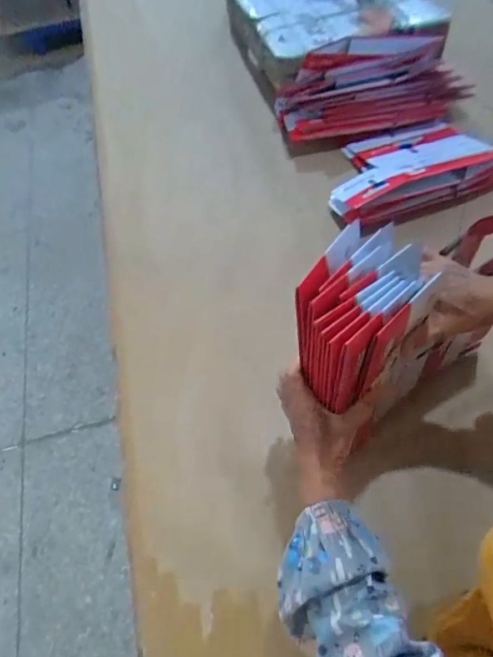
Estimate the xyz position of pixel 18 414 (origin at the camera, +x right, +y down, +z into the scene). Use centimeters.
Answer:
(-77.0, 29.0, 144.9)

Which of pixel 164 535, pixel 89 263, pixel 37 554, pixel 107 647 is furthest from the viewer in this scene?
pixel 89 263

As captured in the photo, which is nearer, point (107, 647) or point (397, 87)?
point (397, 87)

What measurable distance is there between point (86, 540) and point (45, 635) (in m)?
0.231

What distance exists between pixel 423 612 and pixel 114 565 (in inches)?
35.87

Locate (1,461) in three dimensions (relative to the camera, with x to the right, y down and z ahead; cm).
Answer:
(-77.3, 42.2, 135.4)

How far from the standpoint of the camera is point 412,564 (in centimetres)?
59.3

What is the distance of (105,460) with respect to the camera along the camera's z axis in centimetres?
134.5

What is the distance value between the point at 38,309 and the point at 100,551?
2.848 ft

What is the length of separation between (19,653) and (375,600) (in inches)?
45.95

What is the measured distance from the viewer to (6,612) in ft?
3.751

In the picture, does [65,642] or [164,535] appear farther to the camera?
[65,642]

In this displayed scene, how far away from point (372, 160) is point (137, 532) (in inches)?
31.29

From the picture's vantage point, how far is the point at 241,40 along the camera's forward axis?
1014 mm

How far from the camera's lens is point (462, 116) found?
0.911 m

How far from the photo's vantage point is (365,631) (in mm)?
354

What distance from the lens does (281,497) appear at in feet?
2.057

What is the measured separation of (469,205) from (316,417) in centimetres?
63.9

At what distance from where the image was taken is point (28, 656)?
1091 millimetres

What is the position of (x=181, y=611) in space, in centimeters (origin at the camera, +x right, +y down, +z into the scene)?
(-8.4, 36.5, 55.3)

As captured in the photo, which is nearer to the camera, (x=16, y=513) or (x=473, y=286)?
(x=473, y=286)

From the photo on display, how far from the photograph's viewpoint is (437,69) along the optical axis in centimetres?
89.5

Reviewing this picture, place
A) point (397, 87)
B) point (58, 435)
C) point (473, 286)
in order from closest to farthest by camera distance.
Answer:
point (473, 286) < point (397, 87) < point (58, 435)
